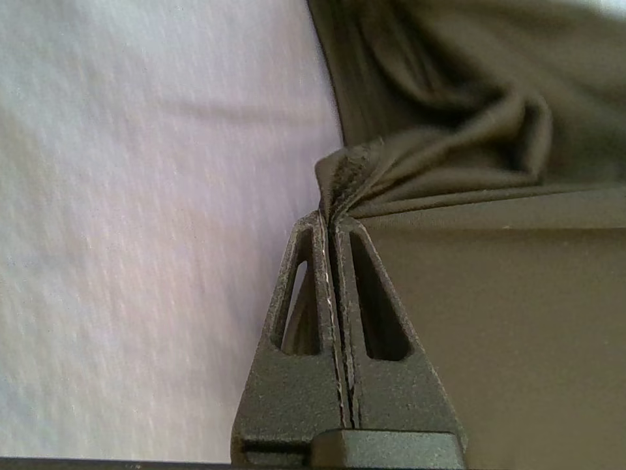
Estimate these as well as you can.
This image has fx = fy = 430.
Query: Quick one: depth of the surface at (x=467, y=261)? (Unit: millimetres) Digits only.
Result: 177
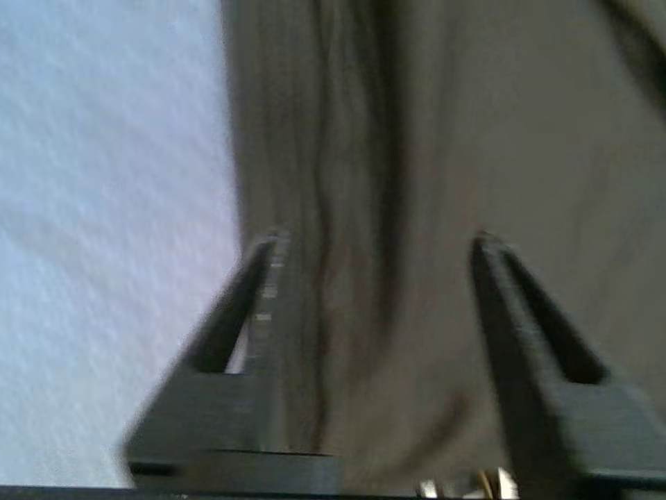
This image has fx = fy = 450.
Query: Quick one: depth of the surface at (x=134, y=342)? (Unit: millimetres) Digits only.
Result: 147
